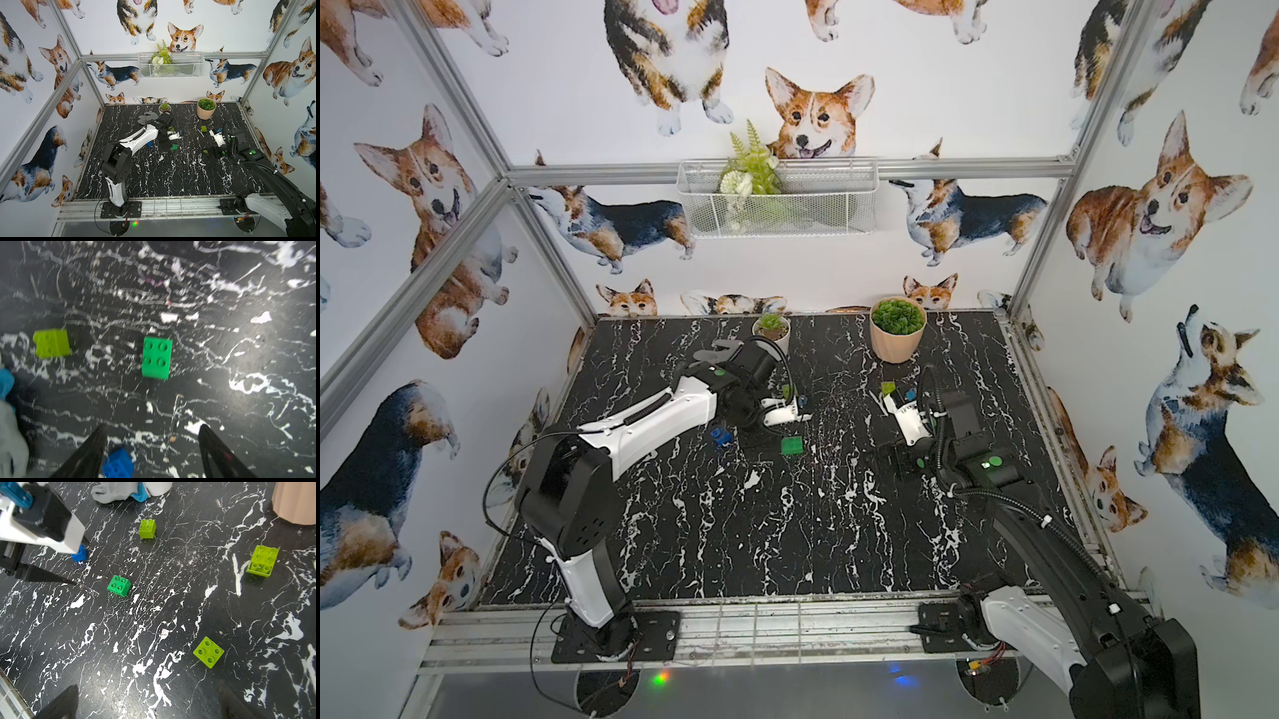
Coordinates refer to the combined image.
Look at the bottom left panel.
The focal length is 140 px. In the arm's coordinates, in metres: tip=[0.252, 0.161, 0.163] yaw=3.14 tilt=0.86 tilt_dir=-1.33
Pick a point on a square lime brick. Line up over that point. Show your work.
Square lime brick: at (208, 652)
Where the gripper would land: (175, 679)
Gap right in the image: about 0.054 m
Gap up in the image: about 0.036 m
Image right, in the arm's axes = (cos(yaw), sin(yaw)) = (cos(3.14), sin(3.14)) = (-1.000, 0.002)
Image up, in the arm's axes = (-sin(yaw), cos(yaw)) = (-0.002, -1.000)
Move = gap right * image right + gap up * image up = 0.054 * (-1.000, 0.002) + 0.036 * (-0.002, -1.000) = (-0.054, -0.036) m
Goal = tip + move = (0.252, 0.161) + (-0.054, -0.036) = (0.198, 0.125) m
Length of the move = sqrt((-0.054)^2 + (-0.036)^2) = 0.065 m
Lined up already (within 0.02 m)? 0.065 >= 0.02, so no
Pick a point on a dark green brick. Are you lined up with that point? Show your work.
Dark green brick: at (118, 585)
Where the gripper would land: (175, 679)
Gap right in the image: about -0.102 m
Gap up in the image: about 0.164 m
Image right, in the arm's axes = (cos(yaw), sin(yaw)) = (cos(3.14), sin(3.14)) = (-1.000, 0.002)
Image up, in the arm's axes = (-sin(yaw), cos(yaw)) = (-0.002, -1.000)
Move = gap right * image right + gap up * image up = -0.102 * (-1.000, 0.002) + 0.164 * (-0.002, -1.000) = (0.102, -0.164) m
Goal = tip + move = (0.252, 0.161) + (0.102, -0.164) = (0.354, -0.003) m
Length of the move = sqrt(0.102^2 + (-0.164)^2) = 0.193 m
Lined up (within 0.02 m)? 0.193 >= 0.02, so no
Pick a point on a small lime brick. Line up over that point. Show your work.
Small lime brick: at (146, 528)
Where the gripper would land: (175, 679)
Gap right in the image: about -0.042 m
Gap up in the image: about 0.287 m
Image right, in the arm's axes = (cos(yaw), sin(yaw)) = (cos(3.14), sin(3.14)) = (-1.000, 0.002)
Image up, in the arm's axes = (-sin(yaw), cos(yaw)) = (-0.002, -1.000)
Move = gap right * image right + gap up * image up = -0.042 * (-1.000, 0.002) + 0.287 * (-0.002, -1.000) = (0.041, -0.287) m
Goal = tip + move = (0.252, 0.161) + (0.041, -0.287) = (0.293, -0.126) m
Length of the move = sqrt(0.041^2 + (-0.287)^2) = 0.290 m
Lined up already (within 0.02 m)? 0.290 >= 0.02, so no
